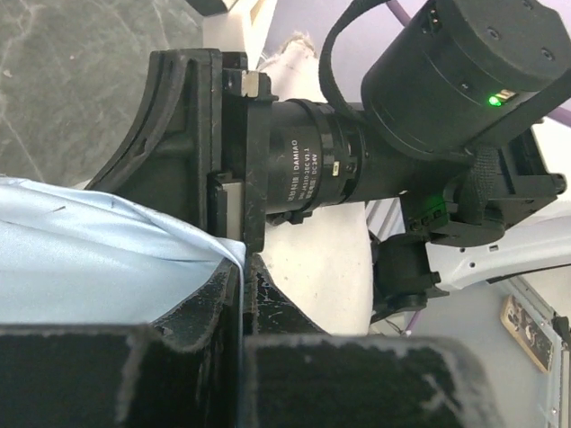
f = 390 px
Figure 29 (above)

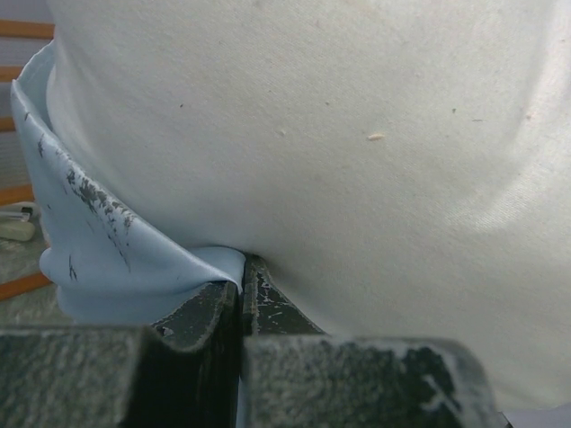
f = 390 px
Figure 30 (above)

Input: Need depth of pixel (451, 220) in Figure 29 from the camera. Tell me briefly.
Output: Close to 222 mm.
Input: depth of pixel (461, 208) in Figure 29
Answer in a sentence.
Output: It's roughly 220 mm from the lens.
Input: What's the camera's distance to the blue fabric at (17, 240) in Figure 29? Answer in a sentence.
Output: The depth is 136 mm.
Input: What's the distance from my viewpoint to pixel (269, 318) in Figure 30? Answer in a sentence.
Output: That's 85 mm.
